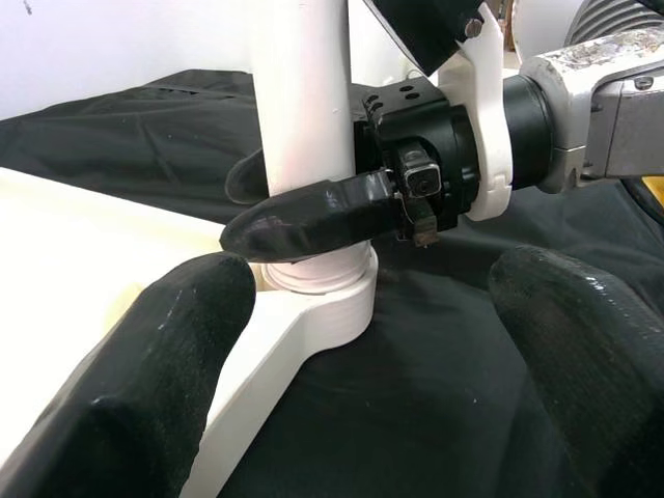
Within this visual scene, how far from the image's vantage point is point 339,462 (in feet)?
0.551

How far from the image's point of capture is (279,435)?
18.0 cm

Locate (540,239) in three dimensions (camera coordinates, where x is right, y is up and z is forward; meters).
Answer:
(0.138, 0.006, 0.283)

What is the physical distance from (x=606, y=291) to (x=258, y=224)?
0.368ft

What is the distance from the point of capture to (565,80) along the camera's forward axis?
0.147 meters

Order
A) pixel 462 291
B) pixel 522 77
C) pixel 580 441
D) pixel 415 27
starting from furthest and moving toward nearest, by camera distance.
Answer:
pixel 462 291
pixel 522 77
pixel 415 27
pixel 580 441

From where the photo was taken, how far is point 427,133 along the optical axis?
0.498 ft

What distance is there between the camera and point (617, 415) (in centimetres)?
6.1

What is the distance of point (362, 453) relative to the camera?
0.559ft

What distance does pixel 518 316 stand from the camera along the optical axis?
0.090 m

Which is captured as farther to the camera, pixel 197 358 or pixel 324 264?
pixel 324 264

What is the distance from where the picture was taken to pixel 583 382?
68mm

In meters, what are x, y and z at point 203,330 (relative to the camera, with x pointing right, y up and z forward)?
(-0.023, -0.015, 0.073)

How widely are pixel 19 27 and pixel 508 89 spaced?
53.3 centimetres

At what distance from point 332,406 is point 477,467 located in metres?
0.064

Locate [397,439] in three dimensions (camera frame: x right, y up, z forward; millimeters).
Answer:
(26, -80, 174)

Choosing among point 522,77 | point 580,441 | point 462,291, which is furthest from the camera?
point 462,291

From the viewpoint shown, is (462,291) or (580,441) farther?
(462,291)

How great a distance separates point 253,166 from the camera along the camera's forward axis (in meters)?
0.197

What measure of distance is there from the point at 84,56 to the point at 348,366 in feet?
1.757

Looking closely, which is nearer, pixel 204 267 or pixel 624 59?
pixel 204 267

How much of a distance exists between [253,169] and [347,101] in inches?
2.35

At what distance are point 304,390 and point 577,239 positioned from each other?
21.2 centimetres
